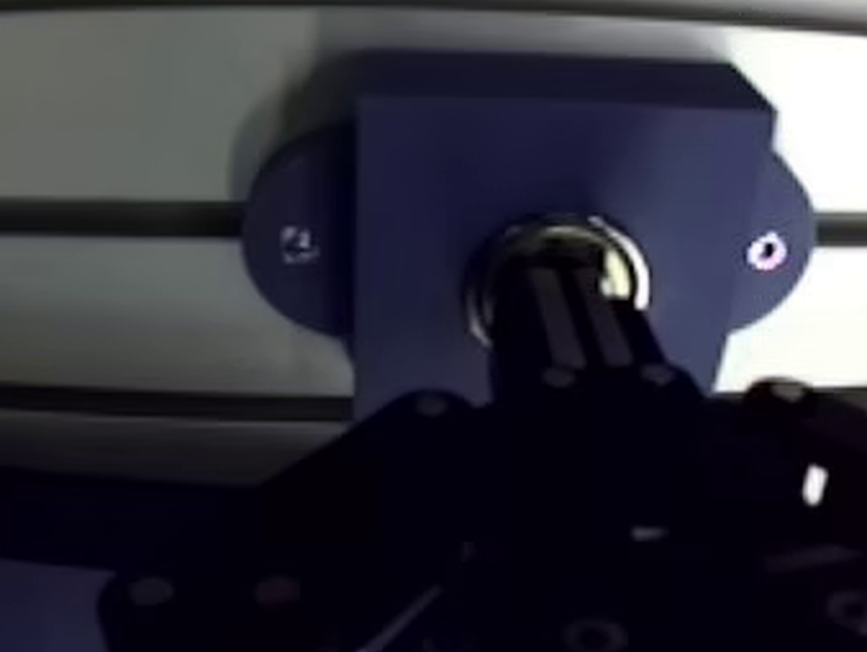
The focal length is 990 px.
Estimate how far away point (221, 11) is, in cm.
18.0
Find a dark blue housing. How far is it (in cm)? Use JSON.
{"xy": [550, 157], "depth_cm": 17.1}
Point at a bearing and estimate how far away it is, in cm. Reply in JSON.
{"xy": [609, 252], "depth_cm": 17.5}
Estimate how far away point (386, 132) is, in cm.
16.7
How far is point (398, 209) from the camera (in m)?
0.174
